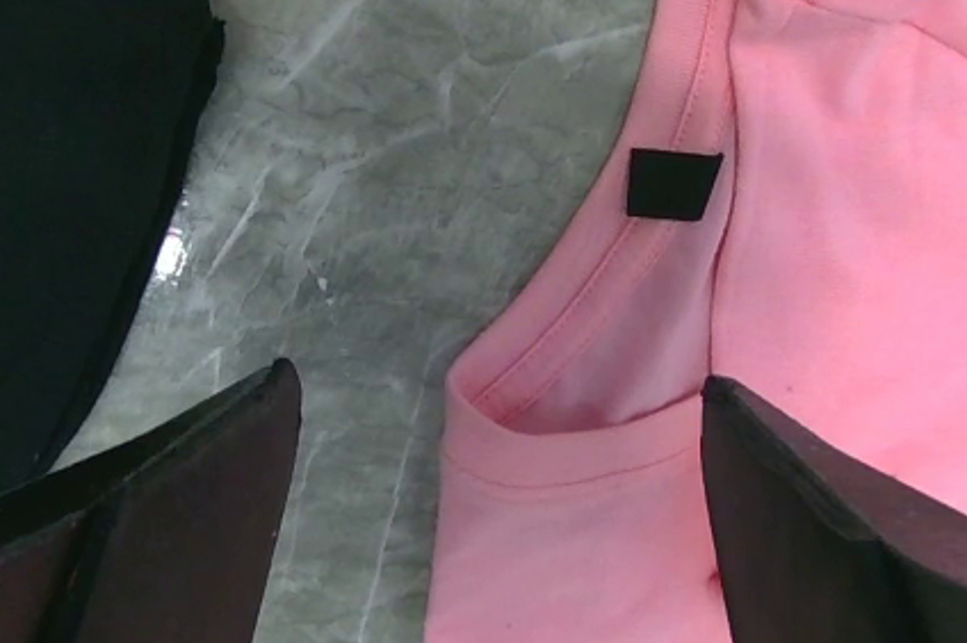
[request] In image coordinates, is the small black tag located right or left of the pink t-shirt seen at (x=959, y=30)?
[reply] Left.
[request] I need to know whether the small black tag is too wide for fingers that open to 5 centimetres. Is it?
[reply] No.
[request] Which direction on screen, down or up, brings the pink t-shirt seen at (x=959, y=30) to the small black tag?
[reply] Down.
